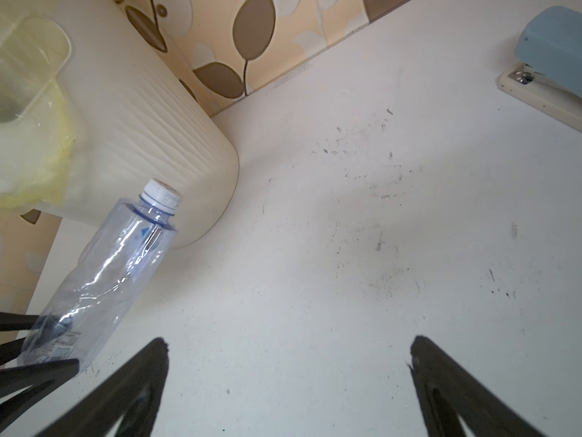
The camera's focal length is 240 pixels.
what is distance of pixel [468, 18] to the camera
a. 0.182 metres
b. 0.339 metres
b.
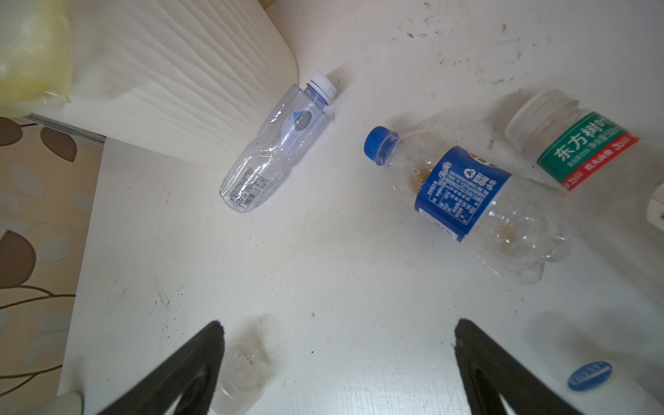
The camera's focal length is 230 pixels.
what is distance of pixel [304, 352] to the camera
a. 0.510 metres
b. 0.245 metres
b.
